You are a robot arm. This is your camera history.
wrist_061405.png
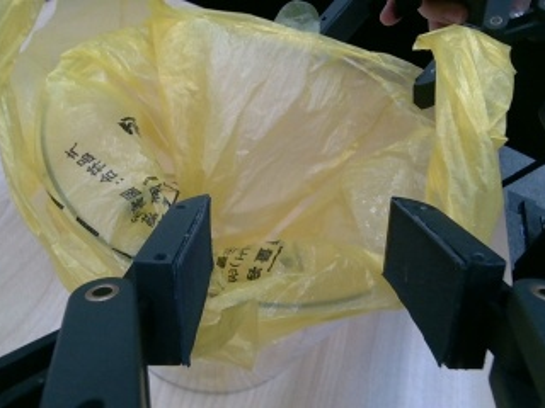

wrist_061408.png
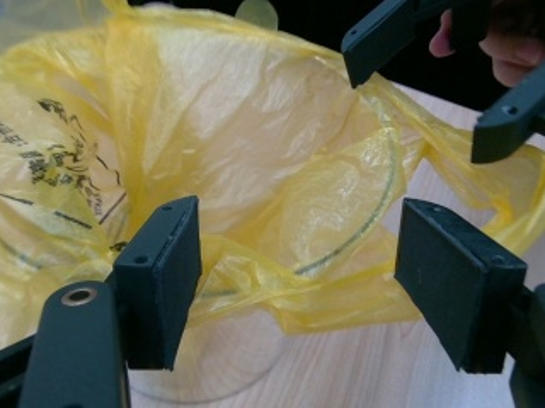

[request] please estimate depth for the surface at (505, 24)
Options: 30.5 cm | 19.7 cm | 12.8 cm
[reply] 19.7 cm
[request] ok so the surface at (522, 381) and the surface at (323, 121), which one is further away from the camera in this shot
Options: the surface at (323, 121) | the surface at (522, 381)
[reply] the surface at (323, 121)
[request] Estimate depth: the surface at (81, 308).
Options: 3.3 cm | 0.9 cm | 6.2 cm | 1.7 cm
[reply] 6.2 cm
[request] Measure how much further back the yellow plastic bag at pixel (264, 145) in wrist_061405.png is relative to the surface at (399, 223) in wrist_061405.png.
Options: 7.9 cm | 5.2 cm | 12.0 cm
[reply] 7.9 cm
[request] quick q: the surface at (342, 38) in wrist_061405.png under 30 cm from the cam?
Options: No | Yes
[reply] Yes
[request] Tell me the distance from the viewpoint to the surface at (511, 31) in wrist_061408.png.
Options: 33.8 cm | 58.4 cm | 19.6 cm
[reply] 19.6 cm
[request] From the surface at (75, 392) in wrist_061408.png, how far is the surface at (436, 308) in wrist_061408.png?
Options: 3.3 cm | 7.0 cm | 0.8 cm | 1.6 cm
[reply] 7.0 cm
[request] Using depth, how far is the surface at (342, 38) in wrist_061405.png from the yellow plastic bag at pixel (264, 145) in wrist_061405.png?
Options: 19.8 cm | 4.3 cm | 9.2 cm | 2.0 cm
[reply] 9.2 cm
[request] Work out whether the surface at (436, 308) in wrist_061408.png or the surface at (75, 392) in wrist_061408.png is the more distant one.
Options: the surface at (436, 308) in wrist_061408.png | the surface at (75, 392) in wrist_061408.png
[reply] the surface at (436, 308) in wrist_061408.png
